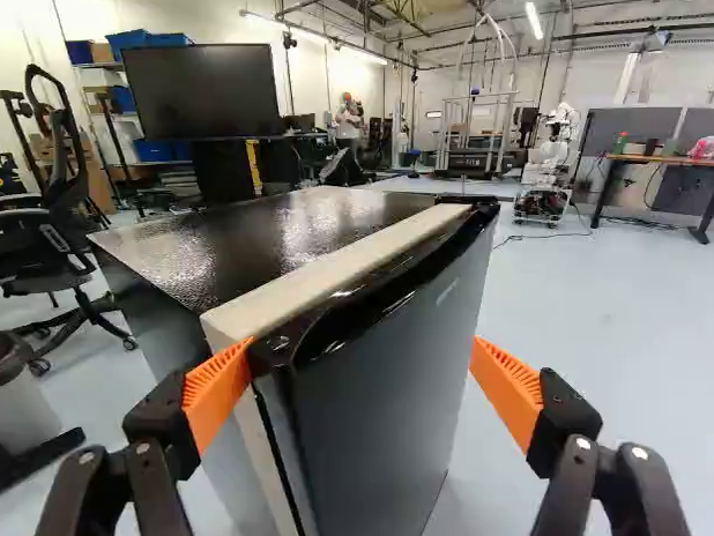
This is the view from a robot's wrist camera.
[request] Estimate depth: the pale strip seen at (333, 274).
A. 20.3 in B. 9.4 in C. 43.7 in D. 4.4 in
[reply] B. 9.4 in
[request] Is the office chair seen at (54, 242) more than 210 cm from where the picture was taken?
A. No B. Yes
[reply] A. No
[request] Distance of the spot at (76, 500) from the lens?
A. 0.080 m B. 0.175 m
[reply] A. 0.080 m
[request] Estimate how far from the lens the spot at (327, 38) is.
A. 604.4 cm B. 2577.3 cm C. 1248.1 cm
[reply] A. 604.4 cm
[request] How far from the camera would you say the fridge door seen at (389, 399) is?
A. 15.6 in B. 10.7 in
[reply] B. 10.7 in
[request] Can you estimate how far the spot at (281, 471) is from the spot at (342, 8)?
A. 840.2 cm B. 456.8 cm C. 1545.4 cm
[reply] A. 840.2 cm
